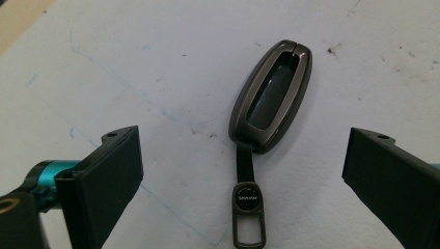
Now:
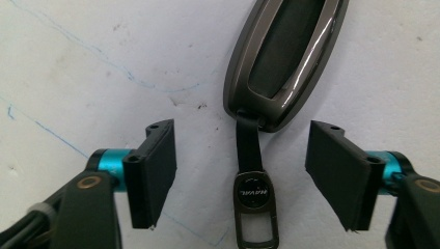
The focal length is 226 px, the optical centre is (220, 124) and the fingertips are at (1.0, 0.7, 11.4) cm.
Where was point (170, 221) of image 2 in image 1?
[181, 223]
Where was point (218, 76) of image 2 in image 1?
[225, 115]
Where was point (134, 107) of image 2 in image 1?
[163, 133]
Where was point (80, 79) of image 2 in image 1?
[127, 112]
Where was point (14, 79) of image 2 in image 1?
[80, 109]
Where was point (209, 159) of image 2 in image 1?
[215, 174]
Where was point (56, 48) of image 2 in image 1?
[114, 90]
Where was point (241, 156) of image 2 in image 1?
[239, 171]
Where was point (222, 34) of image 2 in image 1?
[230, 89]
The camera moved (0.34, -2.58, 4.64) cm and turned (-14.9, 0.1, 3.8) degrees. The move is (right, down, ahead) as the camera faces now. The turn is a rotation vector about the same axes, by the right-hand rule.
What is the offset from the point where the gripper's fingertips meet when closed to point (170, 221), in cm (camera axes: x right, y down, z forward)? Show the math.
Match in image 1: (181, 223)
Lens distortion: small
With the camera's turn undone = (181, 223) rotated by (14.9, -0.1, -3.8) degrees = (188, 161)
Parallax in y = 161 - 221 = -60 px
Pixels from centre = 161 - 124 = 37 px
Depth = (focal length * move down - pixels from centre * move ahead) / parallax = (226 * (-2.58) - 37 * 4.64) / (-60) = (-583.08 - 171.68) / (-60) = -754.76 / (-60) = 12.6 cm
Right of the camera = (x - centre x) * depth / focal length = (170 - 220) * 12.6 / 226 = -2.8 cm
Down from the camera = (y - centre y) * depth / focal length = (221 - 124) * 12.6 / 226 = 5.4 cm
Offset = (right, down, depth) - fingertips = (-2.8, 5.4, 12.6) - (1.0, 0.7, 11.4) = (-3.8, 4.7, 1.2) cm
Between the fingers? no
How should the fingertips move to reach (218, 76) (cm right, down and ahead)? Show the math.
Match in image 1: (225, 115)
Lens distortion: small
With the camera's turn undone = (225, 115) rotated by (14.9, -0.1, -3.8) degrees = (222, 54)
Parallax in y = 54 - 76 = -22 px
Pixels from centre = 54 - 124 = -70 px
Depth = (focal length * move down - pixels from centre * move ahead) / parallax = (226 * (-2.58) - (-70) * 4.64) / (-22) = (-583.08 - (-324.8)) / (-22) = -258.28 / (-22) = 11.7 cm
Right of the camera = (x - centre x) * depth / focal length = (218 - 220) * 11.7 / 226 = -0.1 cm
Down from the camera = (y - centre y) * depth / focal length = (76 - 124) * 11.7 / 226 = -2.5 cm
Offset = (right, down, depth) - fingertips = (-0.1, -2.5, 11.7) - (1.0, 0.7, 11.4) = (-1.1, -3.2, 0.3) cm
Between the fingers? no
